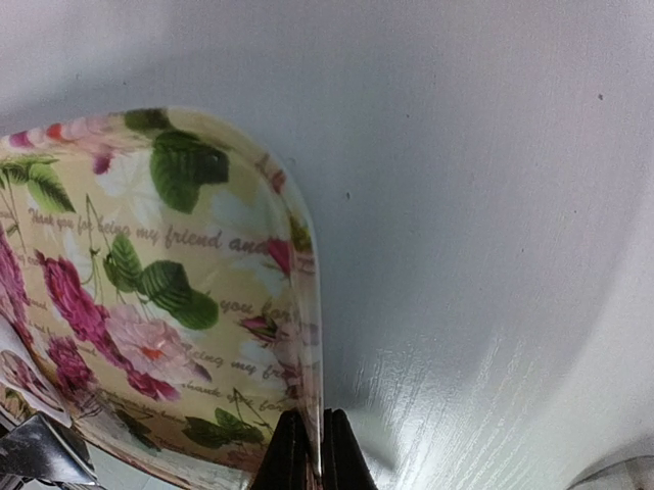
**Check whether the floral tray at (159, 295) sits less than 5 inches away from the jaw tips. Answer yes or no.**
yes

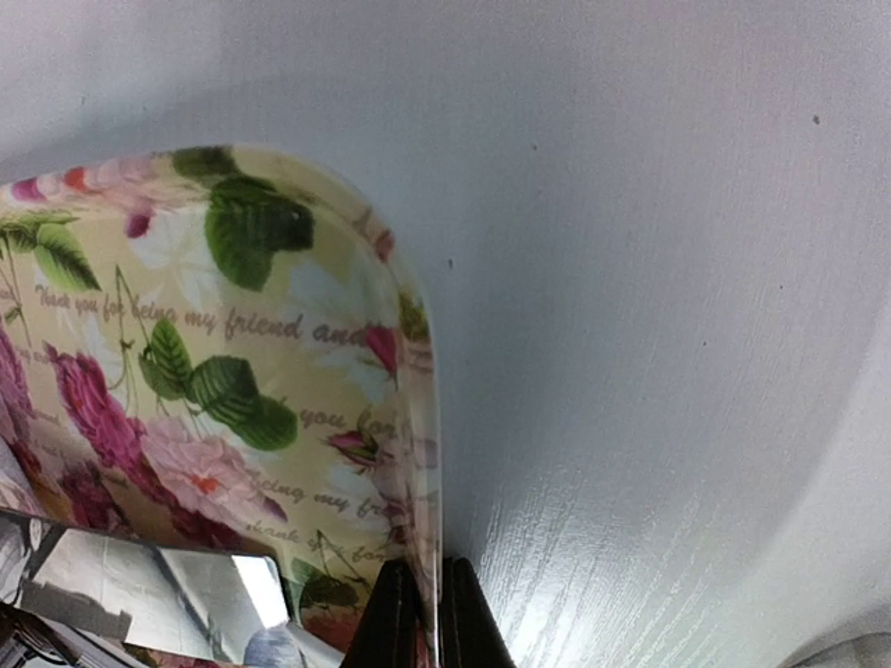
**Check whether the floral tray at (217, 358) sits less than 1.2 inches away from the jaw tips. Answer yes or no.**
no

